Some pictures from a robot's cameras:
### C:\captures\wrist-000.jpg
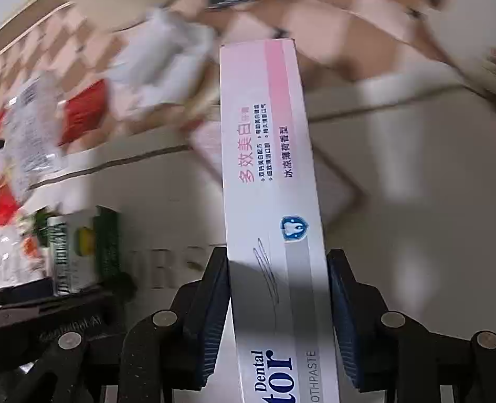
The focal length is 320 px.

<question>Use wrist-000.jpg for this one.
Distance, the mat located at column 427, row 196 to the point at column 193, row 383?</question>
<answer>17cm</answer>
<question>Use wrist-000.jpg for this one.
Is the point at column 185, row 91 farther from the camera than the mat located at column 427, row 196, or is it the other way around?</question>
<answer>the point at column 185, row 91</answer>
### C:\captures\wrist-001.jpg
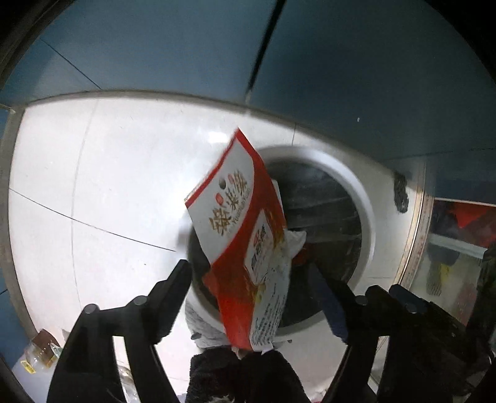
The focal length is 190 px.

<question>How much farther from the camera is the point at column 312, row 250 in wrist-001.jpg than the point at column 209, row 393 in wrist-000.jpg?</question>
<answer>16cm</answer>
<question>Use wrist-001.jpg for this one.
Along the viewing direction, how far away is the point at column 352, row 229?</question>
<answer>27cm</answer>
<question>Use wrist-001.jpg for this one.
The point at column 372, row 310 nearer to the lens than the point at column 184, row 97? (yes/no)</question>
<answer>yes</answer>
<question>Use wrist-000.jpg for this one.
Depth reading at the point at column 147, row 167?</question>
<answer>25cm</answer>
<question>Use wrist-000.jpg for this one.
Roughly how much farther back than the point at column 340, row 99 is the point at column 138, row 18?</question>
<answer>8cm</answer>
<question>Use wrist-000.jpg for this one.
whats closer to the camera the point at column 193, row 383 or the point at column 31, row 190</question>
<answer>the point at column 193, row 383</answer>
